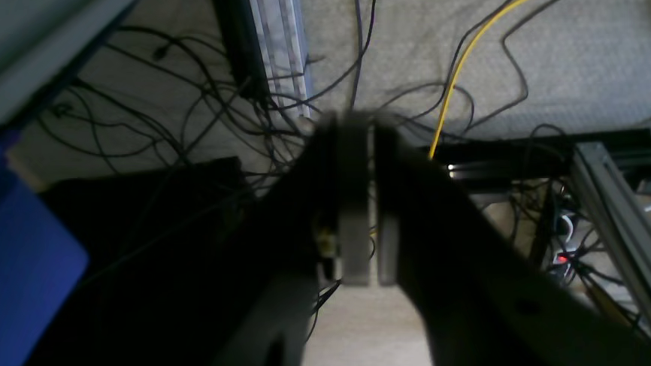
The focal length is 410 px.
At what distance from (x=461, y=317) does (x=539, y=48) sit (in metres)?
0.702

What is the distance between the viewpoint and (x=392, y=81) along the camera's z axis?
70.9cm

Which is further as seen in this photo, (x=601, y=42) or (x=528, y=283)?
(x=601, y=42)

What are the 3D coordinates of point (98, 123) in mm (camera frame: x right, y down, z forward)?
(-446, -120, 862)

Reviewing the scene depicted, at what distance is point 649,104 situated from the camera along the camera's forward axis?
0.696 metres

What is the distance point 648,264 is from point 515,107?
1.087 feet

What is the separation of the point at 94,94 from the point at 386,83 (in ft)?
1.792

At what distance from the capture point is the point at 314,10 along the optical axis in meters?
0.629

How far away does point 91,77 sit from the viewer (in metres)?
0.787

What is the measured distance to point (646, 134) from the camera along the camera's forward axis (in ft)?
2.408

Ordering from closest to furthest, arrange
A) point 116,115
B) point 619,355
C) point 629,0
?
point 619,355 < point 629,0 < point 116,115

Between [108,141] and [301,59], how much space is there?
0.480 m

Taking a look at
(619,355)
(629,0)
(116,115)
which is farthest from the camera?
(116,115)

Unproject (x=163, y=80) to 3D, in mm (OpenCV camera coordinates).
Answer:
(-292, -188, 776)

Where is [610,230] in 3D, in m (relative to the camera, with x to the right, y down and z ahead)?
(0.472, 0.079, 0.642)

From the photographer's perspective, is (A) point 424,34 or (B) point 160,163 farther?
(B) point 160,163

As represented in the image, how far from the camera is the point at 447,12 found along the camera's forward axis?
61.0 centimetres

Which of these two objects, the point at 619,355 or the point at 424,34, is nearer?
the point at 619,355

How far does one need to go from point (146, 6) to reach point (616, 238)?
33.07 inches

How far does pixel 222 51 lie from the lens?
0.717 m

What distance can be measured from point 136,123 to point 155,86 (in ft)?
0.357

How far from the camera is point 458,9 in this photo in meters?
0.604

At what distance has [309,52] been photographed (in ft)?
2.240
